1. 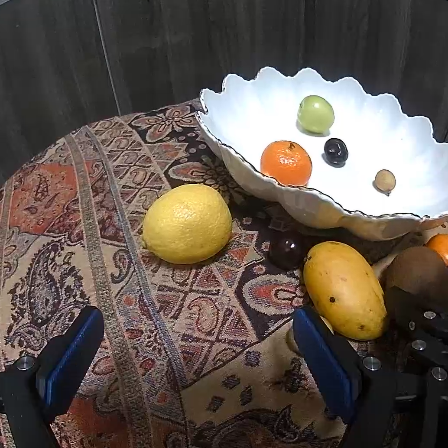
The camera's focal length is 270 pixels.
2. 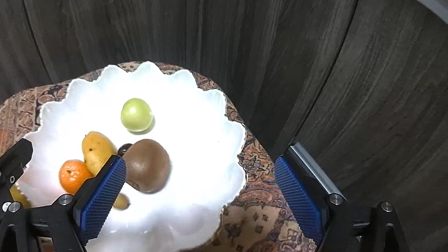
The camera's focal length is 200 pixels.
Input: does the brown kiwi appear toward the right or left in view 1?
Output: right
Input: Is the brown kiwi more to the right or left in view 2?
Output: left
